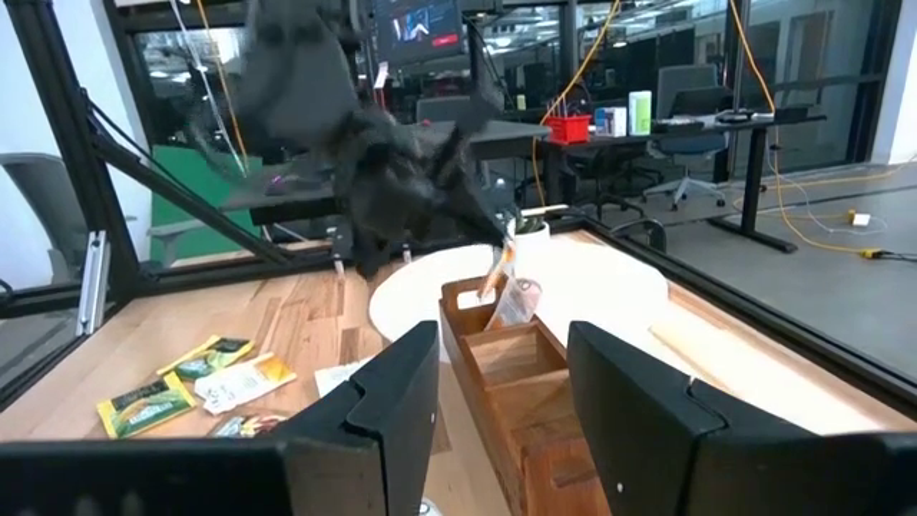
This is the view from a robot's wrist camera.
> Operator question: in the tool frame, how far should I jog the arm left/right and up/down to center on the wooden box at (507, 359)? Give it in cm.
The gripper should go 2.5 cm right and 16.9 cm down.
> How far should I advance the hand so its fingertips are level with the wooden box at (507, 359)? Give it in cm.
25.6 cm ahead.
